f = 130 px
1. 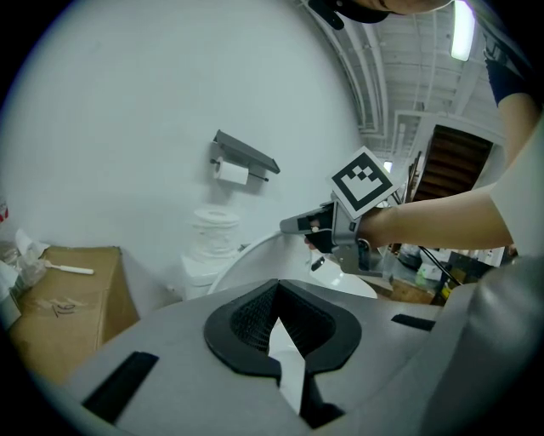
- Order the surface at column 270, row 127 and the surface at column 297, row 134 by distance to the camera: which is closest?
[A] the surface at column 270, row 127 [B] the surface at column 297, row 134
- [A] the surface at column 270, row 127
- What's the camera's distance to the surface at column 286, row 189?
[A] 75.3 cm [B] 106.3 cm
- [A] 75.3 cm
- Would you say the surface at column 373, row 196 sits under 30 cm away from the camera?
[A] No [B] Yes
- [B] Yes
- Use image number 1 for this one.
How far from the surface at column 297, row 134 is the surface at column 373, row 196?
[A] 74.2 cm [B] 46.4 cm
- [A] 74.2 cm
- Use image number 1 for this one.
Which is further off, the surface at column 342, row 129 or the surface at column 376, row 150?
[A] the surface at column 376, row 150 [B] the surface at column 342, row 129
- [A] the surface at column 376, row 150
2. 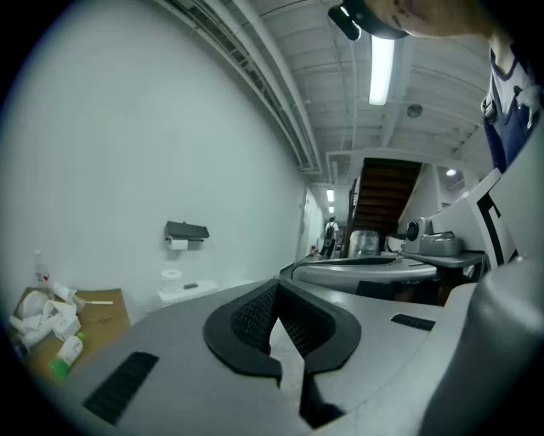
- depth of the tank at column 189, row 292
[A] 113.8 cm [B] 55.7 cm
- [B] 55.7 cm
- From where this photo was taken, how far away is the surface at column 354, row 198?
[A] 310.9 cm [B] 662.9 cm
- [A] 310.9 cm
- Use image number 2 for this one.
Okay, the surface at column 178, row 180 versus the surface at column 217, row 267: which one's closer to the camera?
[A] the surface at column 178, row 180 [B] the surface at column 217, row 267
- [A] the surface at column 178, row 180
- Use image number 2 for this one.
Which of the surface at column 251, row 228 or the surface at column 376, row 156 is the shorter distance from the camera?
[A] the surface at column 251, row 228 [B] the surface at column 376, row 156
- [A] the surface at column 251, row 228
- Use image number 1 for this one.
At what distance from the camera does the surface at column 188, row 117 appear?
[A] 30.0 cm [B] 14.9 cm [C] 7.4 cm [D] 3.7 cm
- [A] 30.0 cm
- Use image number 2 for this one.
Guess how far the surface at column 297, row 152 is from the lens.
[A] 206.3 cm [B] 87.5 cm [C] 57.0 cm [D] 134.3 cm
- [A] 206.3 cm
